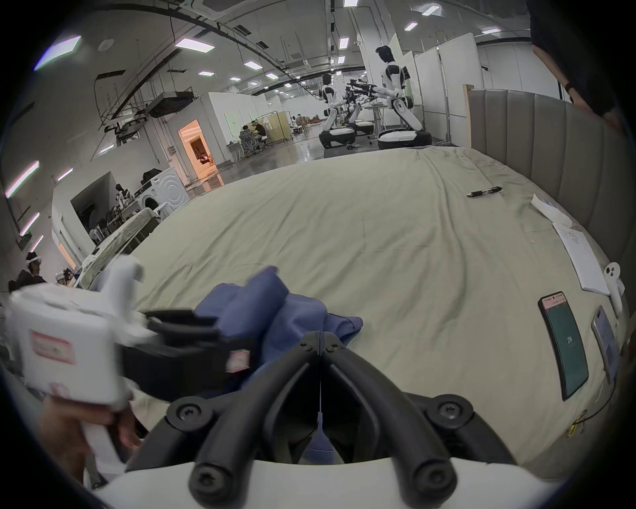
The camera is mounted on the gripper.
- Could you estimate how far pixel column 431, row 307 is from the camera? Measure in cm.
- 21 cm
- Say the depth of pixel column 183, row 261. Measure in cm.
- 45 cm
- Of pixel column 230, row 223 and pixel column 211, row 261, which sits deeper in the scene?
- pixel column 230, row 223
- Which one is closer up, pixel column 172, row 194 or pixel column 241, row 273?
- pixel column 241, row 273
